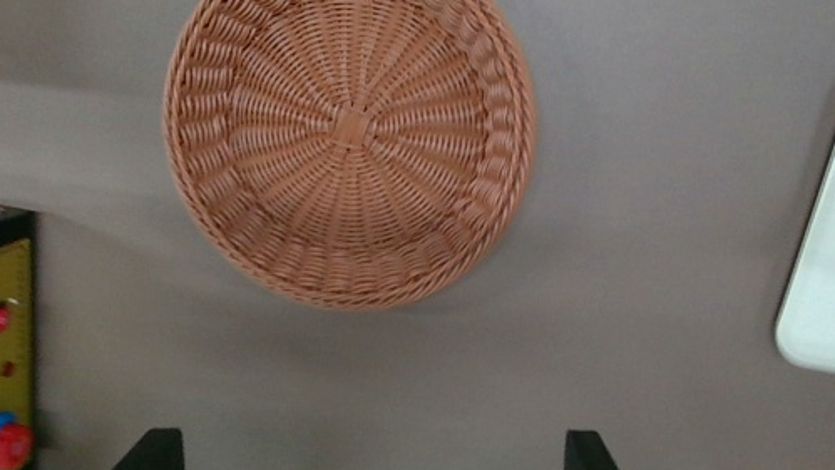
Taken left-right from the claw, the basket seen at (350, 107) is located 5.0 cm to the left.
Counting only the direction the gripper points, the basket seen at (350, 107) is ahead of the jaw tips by 39.9 cm.
